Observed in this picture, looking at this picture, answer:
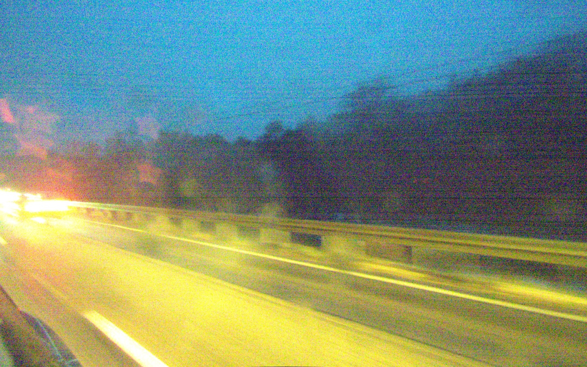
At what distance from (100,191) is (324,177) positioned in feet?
145

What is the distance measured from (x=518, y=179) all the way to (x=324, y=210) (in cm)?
1926

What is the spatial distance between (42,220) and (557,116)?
2725 cm

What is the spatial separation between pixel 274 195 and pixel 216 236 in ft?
84.0

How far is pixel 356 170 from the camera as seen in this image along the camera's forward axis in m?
30.2

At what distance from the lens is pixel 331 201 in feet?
110

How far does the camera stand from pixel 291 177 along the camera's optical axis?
2445 inches

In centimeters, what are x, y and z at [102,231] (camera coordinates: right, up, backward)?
(-635, -164, -1041)

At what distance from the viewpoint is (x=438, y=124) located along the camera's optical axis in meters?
26.2

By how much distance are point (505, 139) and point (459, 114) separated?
5.43 metres

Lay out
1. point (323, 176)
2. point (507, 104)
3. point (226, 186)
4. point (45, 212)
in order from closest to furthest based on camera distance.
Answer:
point (45, 212) → point (507, 104) → point (323, 176) → point (226, 186)

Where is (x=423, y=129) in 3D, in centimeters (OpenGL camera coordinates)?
(1549, 591, -3520)

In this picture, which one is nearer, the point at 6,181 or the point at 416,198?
the point at 416,198

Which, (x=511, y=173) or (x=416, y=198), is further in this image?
(x=416, y=198)

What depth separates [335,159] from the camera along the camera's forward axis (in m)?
31.4

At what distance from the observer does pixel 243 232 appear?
28.9 m

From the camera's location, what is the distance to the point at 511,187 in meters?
25.5

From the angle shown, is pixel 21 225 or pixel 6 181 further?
pixel 6 181

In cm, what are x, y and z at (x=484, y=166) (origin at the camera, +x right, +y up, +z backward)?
(1324, 108, -2069)

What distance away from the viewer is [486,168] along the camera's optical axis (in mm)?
20372

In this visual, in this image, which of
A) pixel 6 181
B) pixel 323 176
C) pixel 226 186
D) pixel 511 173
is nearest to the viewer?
pixel 511 173

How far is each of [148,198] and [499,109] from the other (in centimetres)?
5232

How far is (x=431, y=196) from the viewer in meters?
50.9
